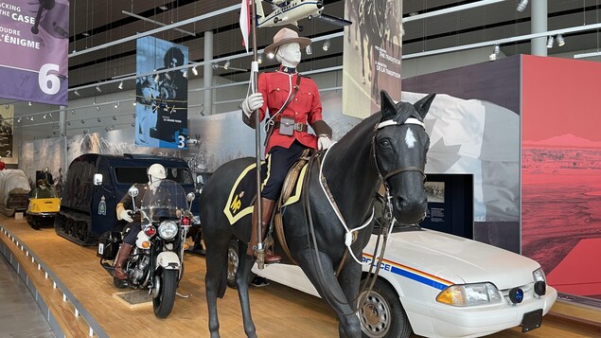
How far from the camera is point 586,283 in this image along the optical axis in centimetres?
621

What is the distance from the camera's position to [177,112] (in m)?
11.6

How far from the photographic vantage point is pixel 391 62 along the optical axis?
5.30m

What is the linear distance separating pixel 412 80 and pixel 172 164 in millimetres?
4523

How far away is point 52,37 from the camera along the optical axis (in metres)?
4.77

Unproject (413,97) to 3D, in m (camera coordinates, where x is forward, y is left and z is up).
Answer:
(7.34, -1.86, 1.17)

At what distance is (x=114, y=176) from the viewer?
764cm

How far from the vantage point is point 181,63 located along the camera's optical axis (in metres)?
11.2

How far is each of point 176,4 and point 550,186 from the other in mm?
9934

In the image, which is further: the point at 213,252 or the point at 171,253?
the point at 171,253

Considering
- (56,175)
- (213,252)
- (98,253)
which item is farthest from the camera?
(56,175)

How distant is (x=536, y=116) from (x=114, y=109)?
74.3 feet

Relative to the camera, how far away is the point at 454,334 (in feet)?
10.7

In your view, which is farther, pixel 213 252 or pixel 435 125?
pixel 435 125

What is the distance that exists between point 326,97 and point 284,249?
7106 millimetres

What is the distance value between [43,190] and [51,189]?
0.21m

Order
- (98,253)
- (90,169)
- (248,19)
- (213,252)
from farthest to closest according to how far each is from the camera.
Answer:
(90,169) → (98,253) → (213,252) → (248,19)

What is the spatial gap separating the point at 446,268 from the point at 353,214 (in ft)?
5.02

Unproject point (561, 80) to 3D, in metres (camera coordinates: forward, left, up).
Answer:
(6.13, -3.59, 1.21)

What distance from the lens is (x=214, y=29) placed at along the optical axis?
45.4 ft

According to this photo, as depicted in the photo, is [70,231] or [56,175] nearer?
[70,231]

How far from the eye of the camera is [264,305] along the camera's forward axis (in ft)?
16.1

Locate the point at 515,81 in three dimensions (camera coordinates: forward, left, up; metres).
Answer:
(6.10, -2.94, 1.19)
